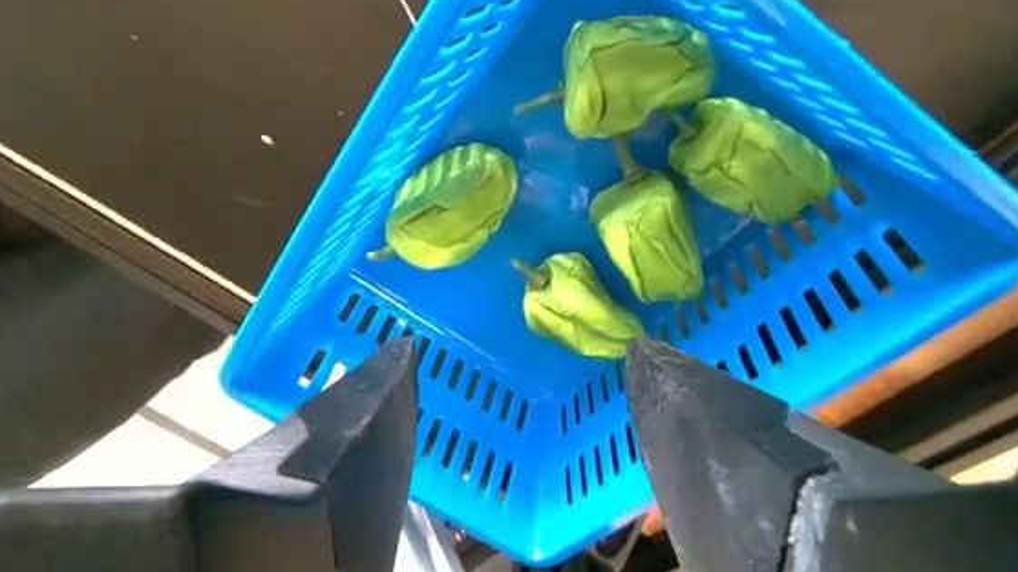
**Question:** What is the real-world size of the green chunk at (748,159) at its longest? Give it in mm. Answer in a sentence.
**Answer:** The real-world length of the green chunk at (748,159) comes to approximately 35 mm.

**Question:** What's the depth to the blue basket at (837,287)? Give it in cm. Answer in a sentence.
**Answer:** The distance from the camera to the blue basket at (837,287) is 14.0 cm.

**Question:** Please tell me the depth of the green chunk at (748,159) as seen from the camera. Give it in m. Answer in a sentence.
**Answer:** The distance from the camera to the green chunk at (748,159) is 0.141 m.

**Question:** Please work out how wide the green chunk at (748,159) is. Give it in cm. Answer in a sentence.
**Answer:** The green chunk at (748,159) is approximately 2.3 cm in width.

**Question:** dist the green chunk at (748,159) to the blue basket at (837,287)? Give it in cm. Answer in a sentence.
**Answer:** From the green chunk at (748,159) to the blue basket at (837,287) it is 3.7 cm.

